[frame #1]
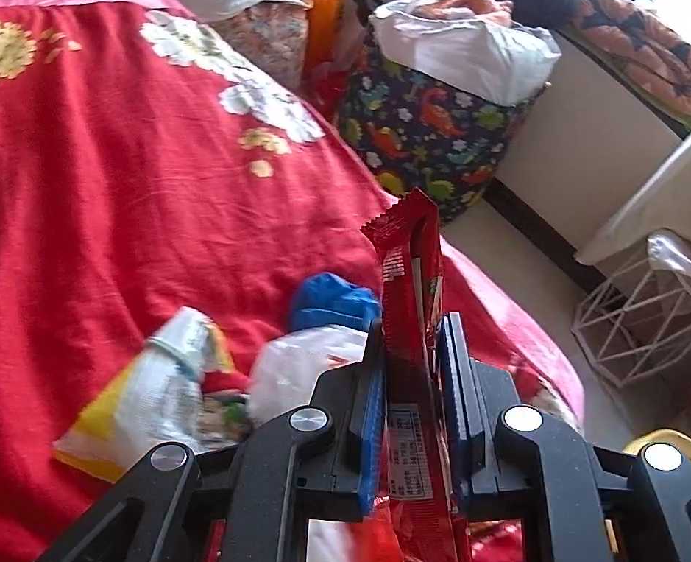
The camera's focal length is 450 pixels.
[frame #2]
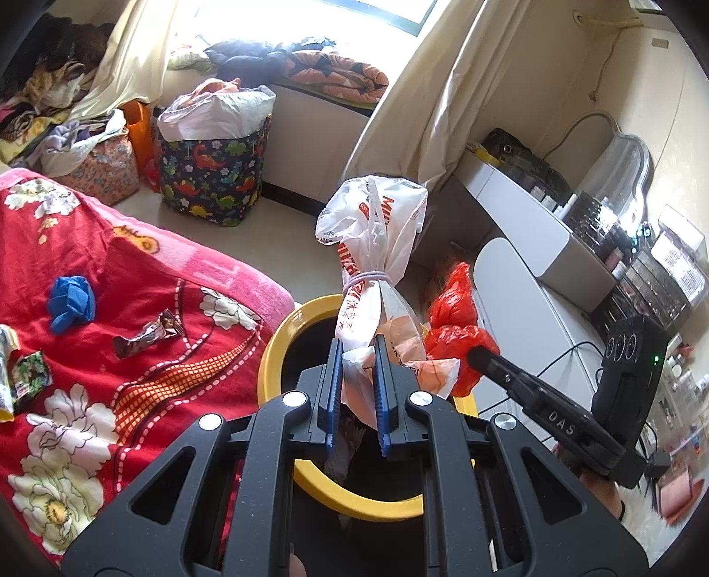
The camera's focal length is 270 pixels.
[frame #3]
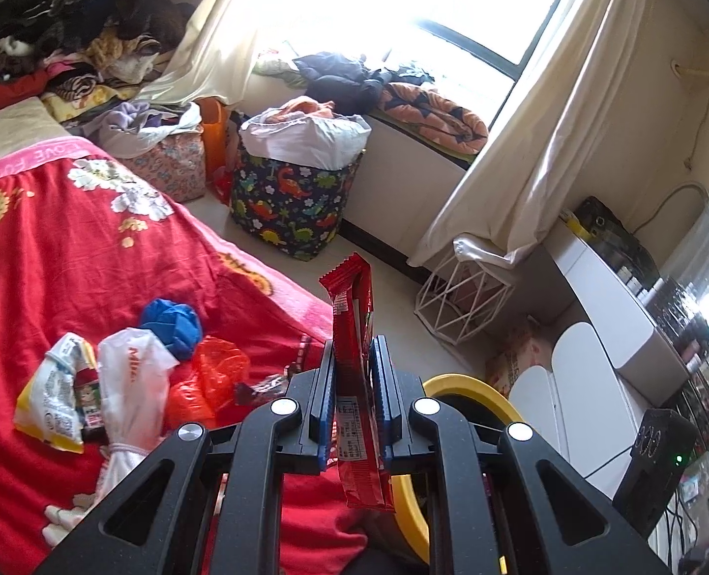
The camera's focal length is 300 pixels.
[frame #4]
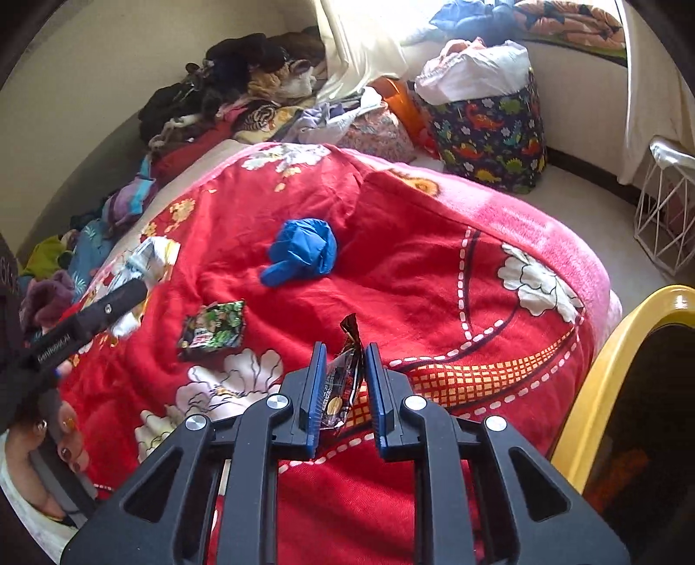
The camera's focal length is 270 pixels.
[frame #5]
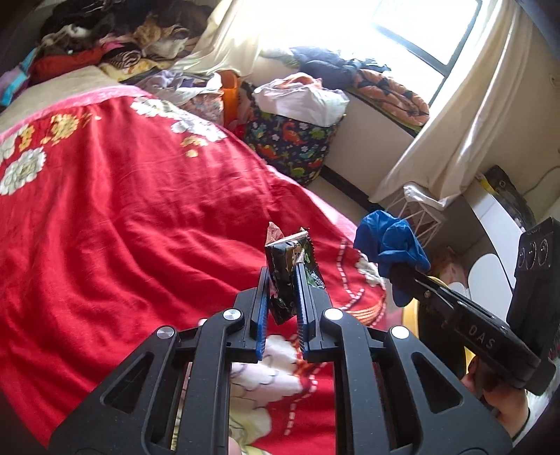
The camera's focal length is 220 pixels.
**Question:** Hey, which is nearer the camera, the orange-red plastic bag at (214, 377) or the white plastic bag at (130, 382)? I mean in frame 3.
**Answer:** The white plastic bag

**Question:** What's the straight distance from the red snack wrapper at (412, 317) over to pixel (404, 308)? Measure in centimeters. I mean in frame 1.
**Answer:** Approx. 0.3cm

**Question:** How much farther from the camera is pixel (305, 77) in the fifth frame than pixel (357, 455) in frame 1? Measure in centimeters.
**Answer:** 87.4cm

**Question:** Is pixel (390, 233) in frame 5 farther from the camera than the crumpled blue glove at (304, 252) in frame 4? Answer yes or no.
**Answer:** No

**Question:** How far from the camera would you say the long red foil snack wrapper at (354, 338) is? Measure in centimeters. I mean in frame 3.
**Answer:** Approx. 10.3cm

